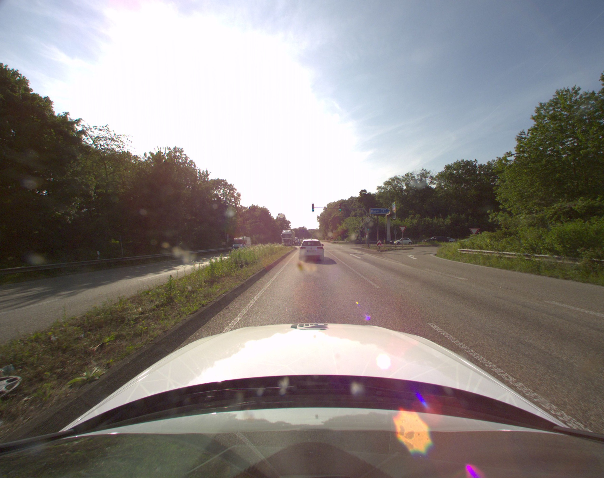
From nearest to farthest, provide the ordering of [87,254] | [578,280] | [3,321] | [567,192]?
1. [3,321]
2. [578,280]
3. [567,192]
4. [87,254]

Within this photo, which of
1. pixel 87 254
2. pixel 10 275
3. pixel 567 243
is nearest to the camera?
pixel 567 243

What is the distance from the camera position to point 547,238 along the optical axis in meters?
9.60

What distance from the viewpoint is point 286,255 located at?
64.4 feet

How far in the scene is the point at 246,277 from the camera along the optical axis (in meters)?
7.94

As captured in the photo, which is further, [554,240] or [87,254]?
[87,254]

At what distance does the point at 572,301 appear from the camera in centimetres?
545

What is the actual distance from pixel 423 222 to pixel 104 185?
65590 millimetres

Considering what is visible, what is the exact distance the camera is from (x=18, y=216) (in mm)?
14128

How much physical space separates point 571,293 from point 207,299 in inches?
379

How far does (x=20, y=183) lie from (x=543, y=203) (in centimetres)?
3251

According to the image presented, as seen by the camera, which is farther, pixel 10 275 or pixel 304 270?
pixel 10 275

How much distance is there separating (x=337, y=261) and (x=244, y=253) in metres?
6.09

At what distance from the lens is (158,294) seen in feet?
18.4

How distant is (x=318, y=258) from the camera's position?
14847mm

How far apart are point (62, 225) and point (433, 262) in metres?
30.2

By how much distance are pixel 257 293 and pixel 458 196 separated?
77.9 metres

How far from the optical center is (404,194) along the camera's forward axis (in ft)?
258

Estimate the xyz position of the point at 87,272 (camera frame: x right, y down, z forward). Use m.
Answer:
(-14.70, 2.33, 15.19)

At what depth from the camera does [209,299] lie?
5.09 metres

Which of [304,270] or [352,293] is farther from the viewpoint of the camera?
[304,270]

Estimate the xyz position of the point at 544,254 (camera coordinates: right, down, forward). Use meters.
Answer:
(10.23, 0.71, 9.68)

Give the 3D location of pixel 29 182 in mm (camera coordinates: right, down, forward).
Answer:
(-17587, -3445, 14390)
